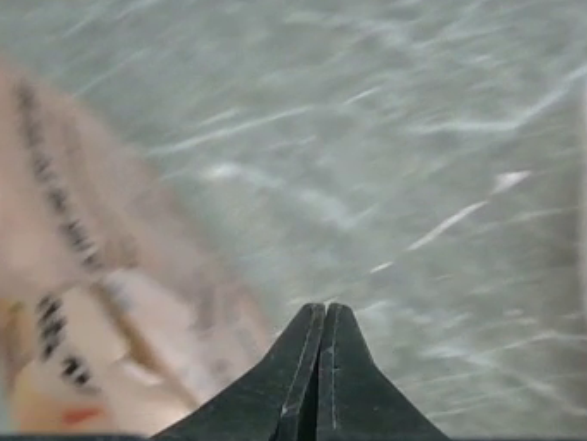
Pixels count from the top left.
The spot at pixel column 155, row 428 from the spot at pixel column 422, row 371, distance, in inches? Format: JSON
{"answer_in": 8.4}
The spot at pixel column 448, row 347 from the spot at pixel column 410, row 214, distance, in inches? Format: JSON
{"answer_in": 3.5}
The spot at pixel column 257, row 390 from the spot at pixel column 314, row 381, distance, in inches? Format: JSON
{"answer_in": 0.4}
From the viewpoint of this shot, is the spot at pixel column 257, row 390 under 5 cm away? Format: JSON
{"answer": false}
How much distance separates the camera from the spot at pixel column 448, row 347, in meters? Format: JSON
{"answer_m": 0.398}
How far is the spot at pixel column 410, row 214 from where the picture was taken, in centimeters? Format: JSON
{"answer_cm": 43.2}
